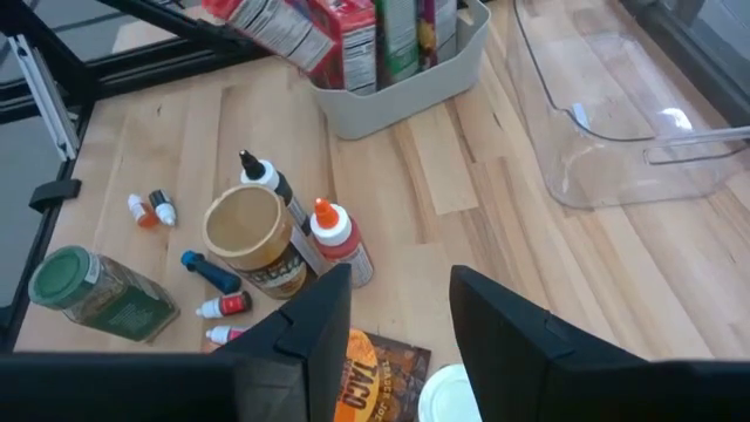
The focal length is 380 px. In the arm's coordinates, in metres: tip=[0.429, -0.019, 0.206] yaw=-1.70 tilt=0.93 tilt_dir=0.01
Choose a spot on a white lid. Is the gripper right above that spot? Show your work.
White lid: at (447, 396)
Spot straight below the gripper: (435, 385)
Offset right in the image: about 0.009 m
Offset up in the image: about -0.019 m
Image right, in the arm's axes = (cos(yaw), sin(yaw)) = (cos(-1.70), sin(-1.70)) = (-0.129, -0.992)
Image up, in the arm's axes = (-sin(yaw), cos(yaw)) = (0.992, -0.129)
Move = offset right * image right + offset up * image up = 0.009 * (-0.129, -0.992) + (-0.019) * (0.992, -0.129) = (-0.020, -0.006) m
Goal = tip + move = (0.429, -0.019) + (-0.020, -0.006) = (0.409, -0.025) m
Length of the move = sqrt((-0.020)^2 + (-0.006)^2) = 0.021 m
Lined up (within 0.02 m)? 0.021 >= 0.02, so no
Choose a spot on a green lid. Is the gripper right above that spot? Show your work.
Green lid: at (60, 277)
Spot straight below the gripper: (435, 385)
Offset right in the image: about -0.254 m
Offset up in the image: about 0.060 m
Image right, in the arm's axes = (cos(yaw), sin(yaw)) = (cos(-1.70), sin(-1.70)) = (-0.129, -0.992)
Image up, in the arm's axes = (-sin(yaw), cos(yaw)) = (0.992, -0.129)
Move = offset right * image right + offset up * image up = -0.254 * (-0.129, -0.992) + 0.060 * (0.992, -0.129) = (0.092, 0.244) m
Goal = tip + move = (0.429, -0.019) + (0.092, 0.244) = (0.521, 0.225) m
Length of the move = sqrt(0.092^2 + 0.244^2) = 0.261 m
Lined up (within 0.02 m)? 0.261 >= 0.02, so no
